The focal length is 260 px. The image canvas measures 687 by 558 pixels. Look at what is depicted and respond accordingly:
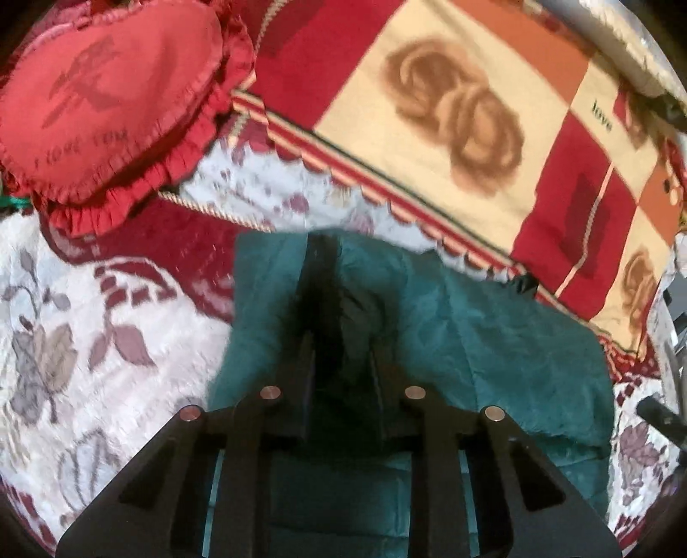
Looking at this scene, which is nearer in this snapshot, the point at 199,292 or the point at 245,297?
the point at 245,297

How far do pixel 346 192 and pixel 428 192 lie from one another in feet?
0.307

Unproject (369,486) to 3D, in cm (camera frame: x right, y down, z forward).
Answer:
(1.8, 12.3, 12.3)

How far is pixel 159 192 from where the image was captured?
0.269 m

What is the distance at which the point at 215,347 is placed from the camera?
18.8 centimetres

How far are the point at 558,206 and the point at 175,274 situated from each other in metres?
0.491

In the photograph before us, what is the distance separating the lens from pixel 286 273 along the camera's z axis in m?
0.189

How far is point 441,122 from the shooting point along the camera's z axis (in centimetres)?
25.1

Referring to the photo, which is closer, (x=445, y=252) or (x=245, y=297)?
(x=245, y=297)

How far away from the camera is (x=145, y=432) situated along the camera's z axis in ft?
0.409

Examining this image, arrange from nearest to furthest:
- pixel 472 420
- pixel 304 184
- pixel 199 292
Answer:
pixel 472 420
pixel 199 292
pixel 304 184

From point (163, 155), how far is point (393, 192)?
287mm

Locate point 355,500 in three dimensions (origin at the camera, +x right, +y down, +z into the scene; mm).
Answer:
(9, 127, 114)

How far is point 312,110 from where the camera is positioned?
0.810 ft

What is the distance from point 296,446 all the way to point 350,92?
316 millimetres

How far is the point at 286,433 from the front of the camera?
62 millimetres

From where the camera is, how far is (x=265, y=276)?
18.7 cm
